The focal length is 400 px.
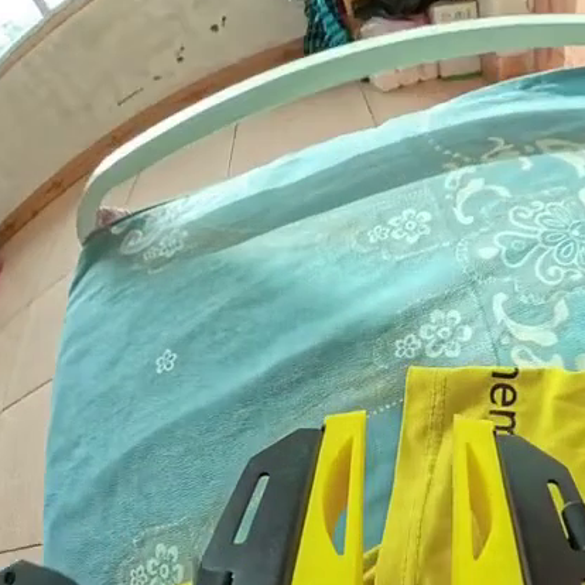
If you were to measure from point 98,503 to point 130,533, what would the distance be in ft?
0.187

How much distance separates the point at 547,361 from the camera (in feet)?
0.850

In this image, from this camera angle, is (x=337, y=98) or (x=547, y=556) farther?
(x=337, y=98)

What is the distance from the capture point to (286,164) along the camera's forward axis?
1.769 feet

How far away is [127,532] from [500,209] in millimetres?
472

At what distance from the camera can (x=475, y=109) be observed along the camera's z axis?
0.474 meters

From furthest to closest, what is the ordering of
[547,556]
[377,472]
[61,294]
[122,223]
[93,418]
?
1. [61,294]
2. [122,223]
3. [93,418]
4. [377,472]
5. [547,556]

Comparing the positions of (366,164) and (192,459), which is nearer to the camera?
(192,459)

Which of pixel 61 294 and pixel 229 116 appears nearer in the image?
pixel 229 116

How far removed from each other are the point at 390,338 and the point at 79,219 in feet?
1.623

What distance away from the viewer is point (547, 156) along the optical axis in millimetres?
391

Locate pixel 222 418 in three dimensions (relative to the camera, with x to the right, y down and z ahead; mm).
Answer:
(-65, 106, 343)

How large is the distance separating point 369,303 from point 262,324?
0.343 feet

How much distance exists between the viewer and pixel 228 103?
0.477 metres

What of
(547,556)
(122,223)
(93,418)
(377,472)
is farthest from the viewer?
(122,223)

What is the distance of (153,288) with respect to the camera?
497 mm

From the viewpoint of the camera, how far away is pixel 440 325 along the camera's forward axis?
314 millimetres

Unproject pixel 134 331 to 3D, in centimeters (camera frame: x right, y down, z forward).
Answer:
(-18.5, 3.5, 46.6)

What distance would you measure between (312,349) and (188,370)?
0.132m

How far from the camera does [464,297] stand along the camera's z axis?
32.2 cm

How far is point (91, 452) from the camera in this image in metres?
0.389

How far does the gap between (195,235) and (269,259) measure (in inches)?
5.26

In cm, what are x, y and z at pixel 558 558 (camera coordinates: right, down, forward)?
(5.0, 4.8, 5.1)
